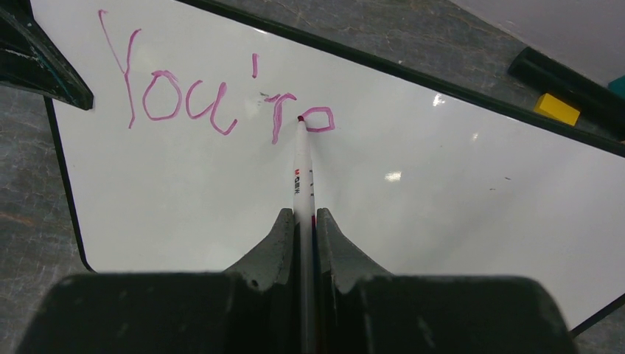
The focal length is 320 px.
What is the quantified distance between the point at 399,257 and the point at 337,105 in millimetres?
119

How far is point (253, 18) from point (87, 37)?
0.360ft

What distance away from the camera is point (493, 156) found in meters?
0.18

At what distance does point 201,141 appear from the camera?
214mm

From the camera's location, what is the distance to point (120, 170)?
245 millimetres

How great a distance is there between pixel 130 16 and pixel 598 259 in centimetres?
31.5

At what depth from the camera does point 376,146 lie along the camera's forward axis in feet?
0.61

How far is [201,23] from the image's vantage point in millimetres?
172

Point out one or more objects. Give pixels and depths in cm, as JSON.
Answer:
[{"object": "board", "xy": [457, 214], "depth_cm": 19.9}, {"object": "white marker", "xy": [302, 169], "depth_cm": 15.8}]

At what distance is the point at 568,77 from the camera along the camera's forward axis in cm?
40.8

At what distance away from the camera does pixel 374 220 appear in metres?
0.22

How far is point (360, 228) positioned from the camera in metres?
0.22

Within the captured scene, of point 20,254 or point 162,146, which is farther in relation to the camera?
point 20,254

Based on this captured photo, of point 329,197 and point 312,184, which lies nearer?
point 312,184

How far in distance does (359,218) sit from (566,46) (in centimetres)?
42.1

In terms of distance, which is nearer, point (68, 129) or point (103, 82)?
point (103, 82)

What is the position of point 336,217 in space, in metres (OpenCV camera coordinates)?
(0.018, 0.027, 0.222)

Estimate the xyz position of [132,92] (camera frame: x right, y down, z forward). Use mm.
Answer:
(-116, -56, 205)
